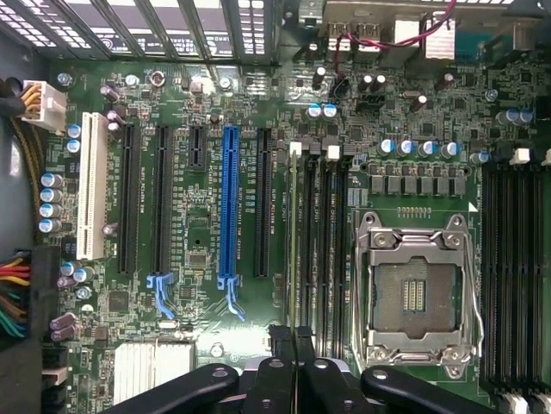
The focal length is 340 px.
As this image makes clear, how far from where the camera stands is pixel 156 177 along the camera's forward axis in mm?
208

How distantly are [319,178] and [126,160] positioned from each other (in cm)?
11.8

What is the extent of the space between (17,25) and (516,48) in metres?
0.275

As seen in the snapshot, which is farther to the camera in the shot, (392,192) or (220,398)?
(392,192)

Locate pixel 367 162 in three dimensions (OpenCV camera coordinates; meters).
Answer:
(0.058, -0.031, 0.214)

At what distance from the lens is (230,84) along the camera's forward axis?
21.3cm

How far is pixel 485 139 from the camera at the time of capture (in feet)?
0.711

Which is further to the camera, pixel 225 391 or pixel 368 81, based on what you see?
pixel 368 81

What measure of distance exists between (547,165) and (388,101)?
103 mm

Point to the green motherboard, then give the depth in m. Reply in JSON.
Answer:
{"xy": [195, 232], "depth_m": 0.210}

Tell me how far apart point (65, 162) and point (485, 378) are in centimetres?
29.3

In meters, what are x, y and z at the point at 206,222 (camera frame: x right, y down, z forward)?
(-0.043, 0.007, 0.211)

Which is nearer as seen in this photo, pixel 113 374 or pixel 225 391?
pixel 225 391

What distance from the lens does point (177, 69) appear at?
8.37 inches

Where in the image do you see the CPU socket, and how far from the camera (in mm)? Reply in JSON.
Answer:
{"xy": [418, 289], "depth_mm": 210}

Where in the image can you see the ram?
(294,232)

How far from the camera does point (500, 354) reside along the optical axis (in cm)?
21.0

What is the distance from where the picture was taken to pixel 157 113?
0.212 meters

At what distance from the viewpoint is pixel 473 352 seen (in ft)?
0.684

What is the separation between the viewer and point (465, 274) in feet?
0.686
